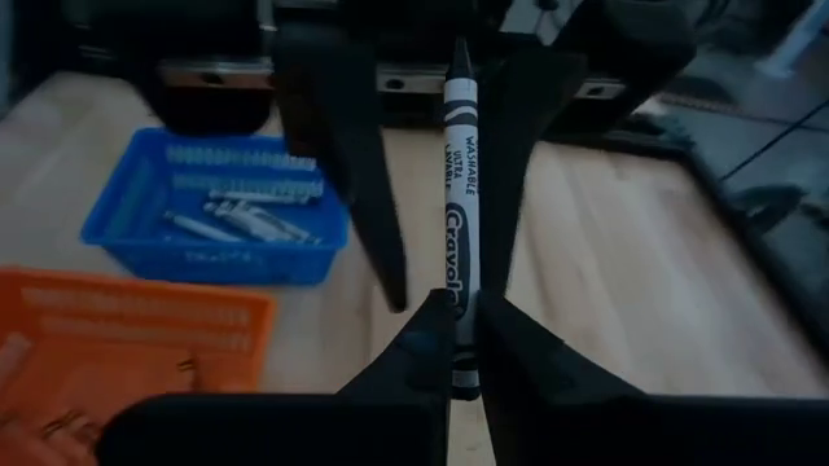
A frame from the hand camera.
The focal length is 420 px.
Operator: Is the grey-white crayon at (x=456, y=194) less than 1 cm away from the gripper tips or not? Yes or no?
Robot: no
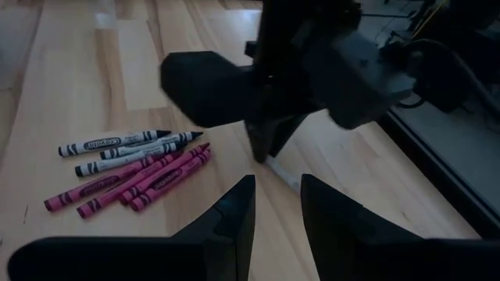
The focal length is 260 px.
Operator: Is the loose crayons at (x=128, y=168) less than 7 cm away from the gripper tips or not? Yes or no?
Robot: no
